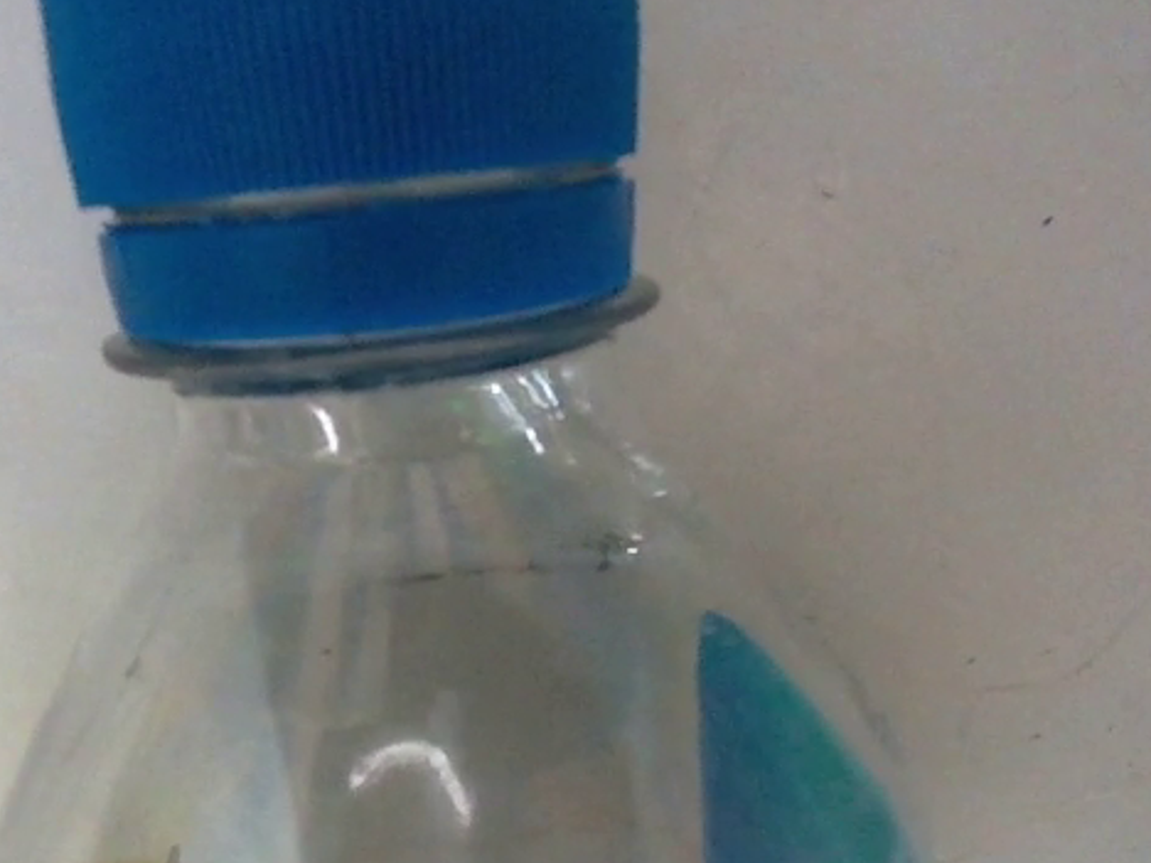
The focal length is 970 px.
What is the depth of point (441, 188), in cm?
6.8
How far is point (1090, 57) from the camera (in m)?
0.078
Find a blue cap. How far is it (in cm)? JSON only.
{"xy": [205, 92], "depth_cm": 6.5}
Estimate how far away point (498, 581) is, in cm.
9.0
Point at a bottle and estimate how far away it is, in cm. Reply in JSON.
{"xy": [451, 827], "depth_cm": 8.5}
